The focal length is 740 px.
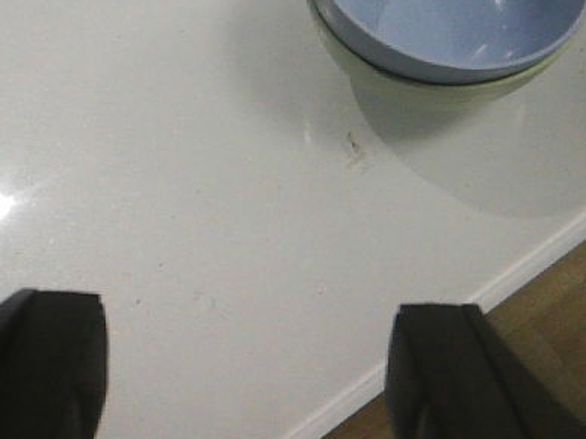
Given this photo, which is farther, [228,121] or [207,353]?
[228,121]

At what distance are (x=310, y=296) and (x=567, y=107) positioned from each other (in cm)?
16.4

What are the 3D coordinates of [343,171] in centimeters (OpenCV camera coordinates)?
(2.5, -2.4, 37.1)

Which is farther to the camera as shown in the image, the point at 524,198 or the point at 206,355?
the point at 524,198

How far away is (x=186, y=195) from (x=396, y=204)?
104 millimetres

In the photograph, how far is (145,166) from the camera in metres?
0.373

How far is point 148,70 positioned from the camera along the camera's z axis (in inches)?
15.54

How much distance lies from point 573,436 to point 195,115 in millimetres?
319

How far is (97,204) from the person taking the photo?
14.40 inches

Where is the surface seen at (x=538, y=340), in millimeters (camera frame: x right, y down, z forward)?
(343, 168, 1075)

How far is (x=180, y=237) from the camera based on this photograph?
358 millimetres

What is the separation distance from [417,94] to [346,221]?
7.1cm

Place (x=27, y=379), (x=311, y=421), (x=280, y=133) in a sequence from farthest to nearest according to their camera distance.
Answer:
(x=280, y=133) > (x=311, y=421) > (x=27, y=379)

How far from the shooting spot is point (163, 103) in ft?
1.270

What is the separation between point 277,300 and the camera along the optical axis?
34.7 centimetres

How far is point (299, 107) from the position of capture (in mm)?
384

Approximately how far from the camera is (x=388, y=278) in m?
0.351

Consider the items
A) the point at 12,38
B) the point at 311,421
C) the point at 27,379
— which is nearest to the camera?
the point at 27,379

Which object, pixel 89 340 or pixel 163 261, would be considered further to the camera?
pixel 163 261

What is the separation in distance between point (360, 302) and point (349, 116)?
0.098 meters

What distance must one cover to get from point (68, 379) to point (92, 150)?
0.299 meters

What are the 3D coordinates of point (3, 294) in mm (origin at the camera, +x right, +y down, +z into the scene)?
(-137, 36, 349)

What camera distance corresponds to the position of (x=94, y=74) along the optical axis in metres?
0.394
